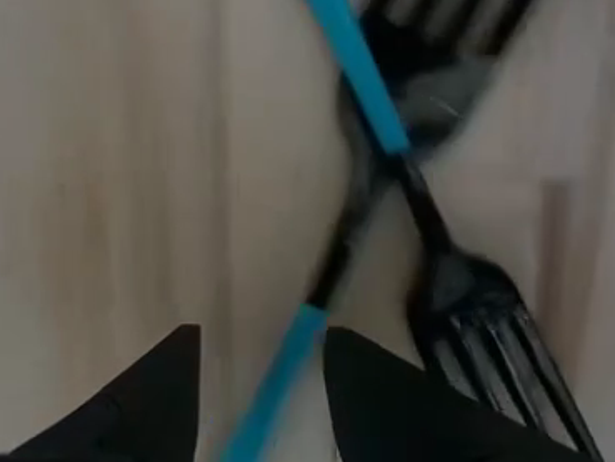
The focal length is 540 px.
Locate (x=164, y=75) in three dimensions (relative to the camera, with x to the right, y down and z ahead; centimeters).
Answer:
(-2.7, -2.9, 10.0)

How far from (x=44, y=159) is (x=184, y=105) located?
3.0cm

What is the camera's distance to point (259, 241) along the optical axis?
0.106 m

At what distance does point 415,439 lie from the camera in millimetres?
71

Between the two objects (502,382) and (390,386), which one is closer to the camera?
(390,386)

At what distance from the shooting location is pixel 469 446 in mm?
64

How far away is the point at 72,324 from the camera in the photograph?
107mm

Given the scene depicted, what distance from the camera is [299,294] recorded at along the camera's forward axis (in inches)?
4.24

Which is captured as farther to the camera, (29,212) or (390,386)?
(29,212)

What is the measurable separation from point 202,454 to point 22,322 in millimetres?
48

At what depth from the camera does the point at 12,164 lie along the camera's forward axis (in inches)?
3.99

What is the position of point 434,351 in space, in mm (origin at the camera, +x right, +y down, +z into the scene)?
(24, 24, 109)

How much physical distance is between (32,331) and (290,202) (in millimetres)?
61

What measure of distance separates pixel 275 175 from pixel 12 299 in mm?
61

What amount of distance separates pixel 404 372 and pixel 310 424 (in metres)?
0.037

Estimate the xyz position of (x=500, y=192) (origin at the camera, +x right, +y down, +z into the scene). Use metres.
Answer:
(0.035, -0.007, 0.106)

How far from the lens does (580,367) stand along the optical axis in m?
0.112

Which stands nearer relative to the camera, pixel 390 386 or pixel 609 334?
pixel 390 386

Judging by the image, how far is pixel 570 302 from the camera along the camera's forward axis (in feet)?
0.360

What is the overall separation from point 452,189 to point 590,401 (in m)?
0.051

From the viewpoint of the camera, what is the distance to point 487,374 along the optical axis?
0.110 meters
